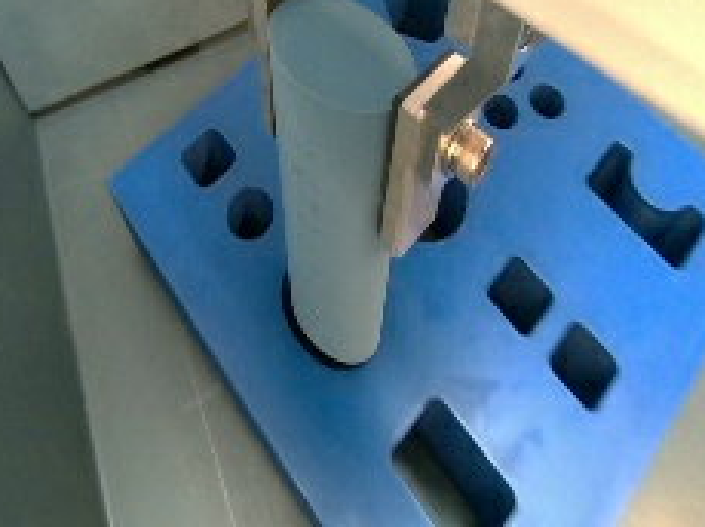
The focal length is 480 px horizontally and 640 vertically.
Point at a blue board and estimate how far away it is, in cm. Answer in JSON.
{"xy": [531, 363], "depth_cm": 19.8}
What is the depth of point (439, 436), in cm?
21.1
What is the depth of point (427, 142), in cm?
10.8
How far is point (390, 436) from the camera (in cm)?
18.7
